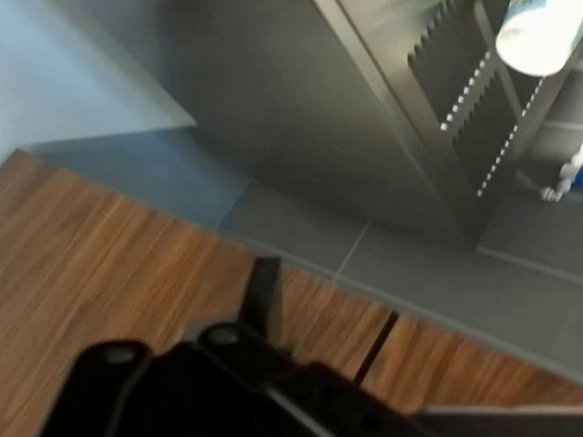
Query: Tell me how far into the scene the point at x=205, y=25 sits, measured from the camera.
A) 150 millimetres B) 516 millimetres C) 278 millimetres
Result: B) 516 millimetres
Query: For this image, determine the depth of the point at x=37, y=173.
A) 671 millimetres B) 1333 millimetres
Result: A) 671 millimetres
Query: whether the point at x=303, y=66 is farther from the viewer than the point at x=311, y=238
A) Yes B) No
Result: B) No
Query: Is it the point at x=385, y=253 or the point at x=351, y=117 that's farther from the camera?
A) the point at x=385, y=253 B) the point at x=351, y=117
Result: A) the point at x=385, y=253
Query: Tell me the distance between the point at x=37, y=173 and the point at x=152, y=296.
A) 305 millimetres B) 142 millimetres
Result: A) 305 millimetres
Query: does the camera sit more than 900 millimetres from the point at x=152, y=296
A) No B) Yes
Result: A) No
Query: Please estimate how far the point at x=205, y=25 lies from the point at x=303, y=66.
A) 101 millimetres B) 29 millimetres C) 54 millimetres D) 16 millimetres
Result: A) 101 millimetres
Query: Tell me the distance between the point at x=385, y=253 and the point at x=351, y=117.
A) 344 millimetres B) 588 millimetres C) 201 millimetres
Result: A) 344 millimetres
